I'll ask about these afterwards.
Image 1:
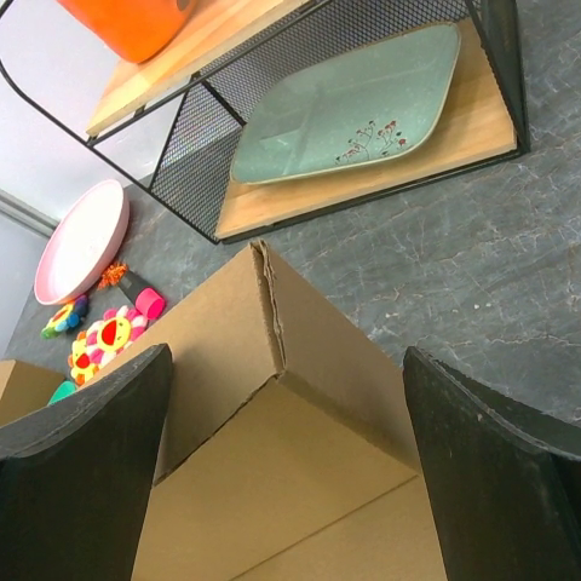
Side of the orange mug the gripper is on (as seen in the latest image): right
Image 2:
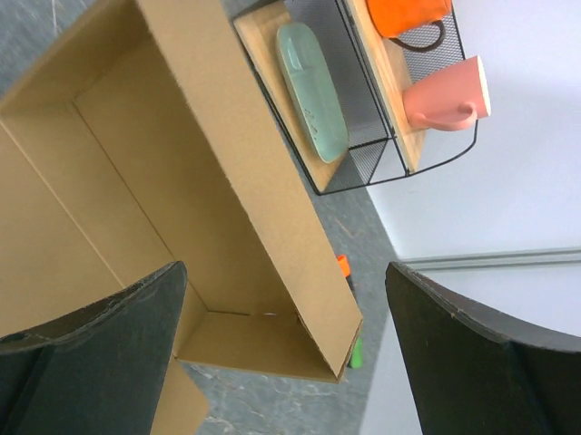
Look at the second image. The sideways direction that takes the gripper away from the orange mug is left.
